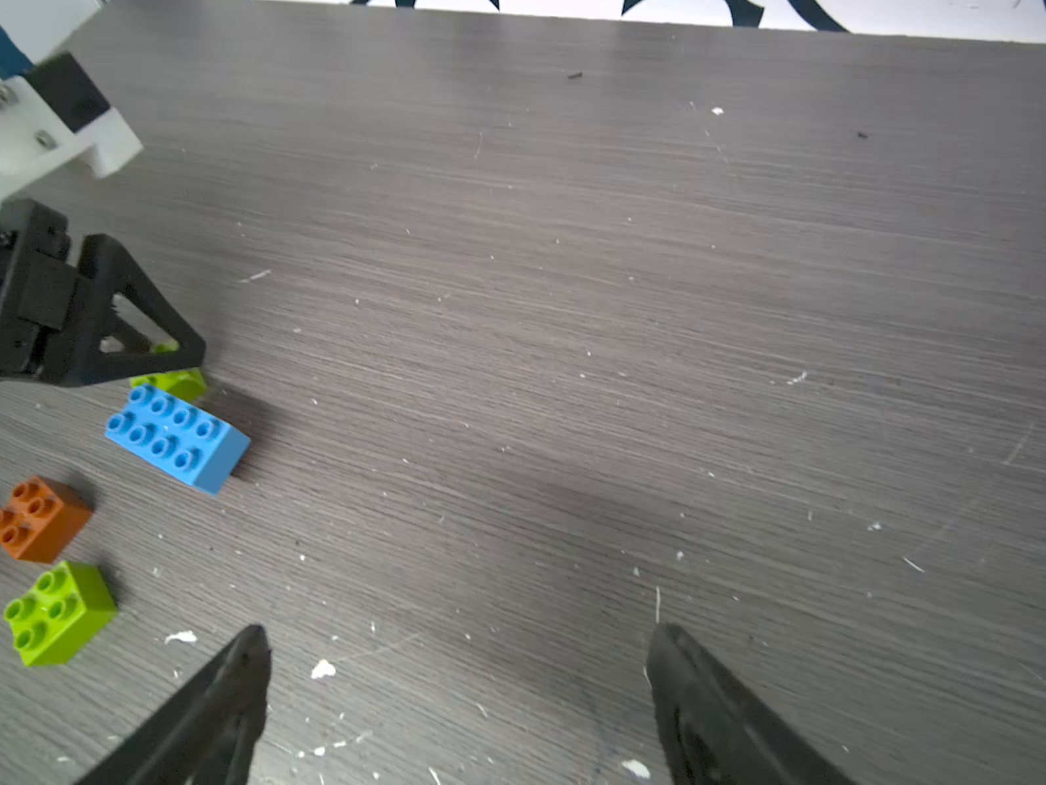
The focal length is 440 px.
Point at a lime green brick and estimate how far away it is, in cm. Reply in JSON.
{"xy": [66, 608], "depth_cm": 20.9}
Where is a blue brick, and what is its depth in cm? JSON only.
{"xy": [162, 429], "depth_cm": 22.5}
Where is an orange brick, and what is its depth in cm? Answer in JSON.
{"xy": [44, 514], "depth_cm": 23.4}
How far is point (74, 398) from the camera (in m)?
0.29
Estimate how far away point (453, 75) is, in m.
0.40
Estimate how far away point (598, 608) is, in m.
0.20
